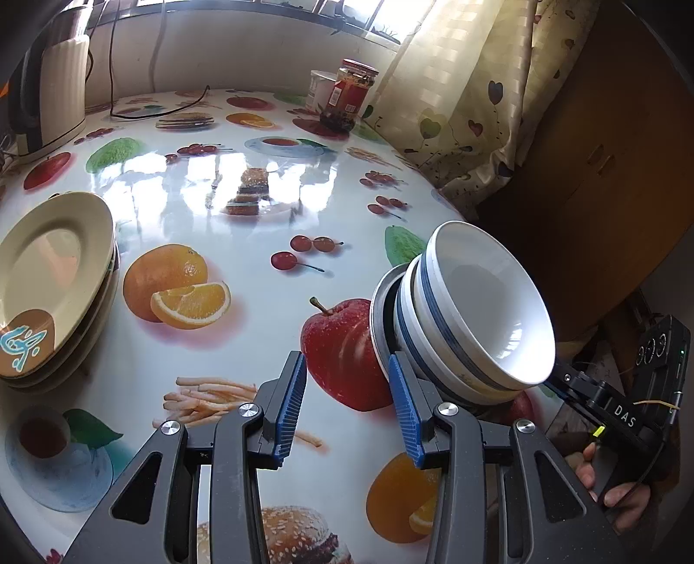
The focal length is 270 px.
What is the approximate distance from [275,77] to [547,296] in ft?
3.607

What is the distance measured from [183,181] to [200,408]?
210mm

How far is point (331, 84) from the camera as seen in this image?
38.2cm

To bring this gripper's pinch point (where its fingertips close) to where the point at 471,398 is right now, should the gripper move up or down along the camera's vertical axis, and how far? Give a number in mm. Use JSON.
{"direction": "down", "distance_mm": 22}

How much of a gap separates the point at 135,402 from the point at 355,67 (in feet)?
1.616

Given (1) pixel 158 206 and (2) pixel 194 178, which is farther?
(2) pixel 194 178

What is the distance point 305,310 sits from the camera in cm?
18.3

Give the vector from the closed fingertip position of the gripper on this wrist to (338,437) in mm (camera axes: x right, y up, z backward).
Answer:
(-4, -51, -9)

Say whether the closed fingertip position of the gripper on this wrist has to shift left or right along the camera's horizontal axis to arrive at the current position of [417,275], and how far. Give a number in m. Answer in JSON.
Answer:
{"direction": "right", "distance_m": 0.038}

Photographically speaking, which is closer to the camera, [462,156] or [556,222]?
[462,156]

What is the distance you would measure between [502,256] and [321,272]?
0.458ft

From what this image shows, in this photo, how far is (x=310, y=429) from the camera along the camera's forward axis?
0.137 metres

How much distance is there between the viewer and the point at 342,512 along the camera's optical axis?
111mm

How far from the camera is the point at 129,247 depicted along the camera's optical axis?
5.97 inches

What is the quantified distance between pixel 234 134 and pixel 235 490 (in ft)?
1.253

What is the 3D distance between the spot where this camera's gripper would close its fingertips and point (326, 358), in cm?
4.0

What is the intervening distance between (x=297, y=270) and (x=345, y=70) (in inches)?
14.60

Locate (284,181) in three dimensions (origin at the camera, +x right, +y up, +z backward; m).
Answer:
(-0.064, 0.116, -0.263)

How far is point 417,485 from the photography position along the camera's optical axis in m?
0.133

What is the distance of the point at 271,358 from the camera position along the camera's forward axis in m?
0.154

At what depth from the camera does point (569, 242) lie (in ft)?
2.230

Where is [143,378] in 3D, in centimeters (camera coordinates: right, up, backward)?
(-11.5, -4.9, -11.4)

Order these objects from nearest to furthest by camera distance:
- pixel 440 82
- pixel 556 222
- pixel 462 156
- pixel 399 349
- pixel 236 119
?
pixel 399 349, pixel 236 119, pixel 440 82, pixel 462 156, pixel 556 222

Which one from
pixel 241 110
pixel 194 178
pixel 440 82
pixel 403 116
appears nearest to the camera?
pixel 194 178

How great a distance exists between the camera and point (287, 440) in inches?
2.94

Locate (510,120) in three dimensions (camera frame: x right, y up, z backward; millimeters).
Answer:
(369, 380, -417)

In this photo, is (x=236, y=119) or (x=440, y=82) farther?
(x=440, y=82)
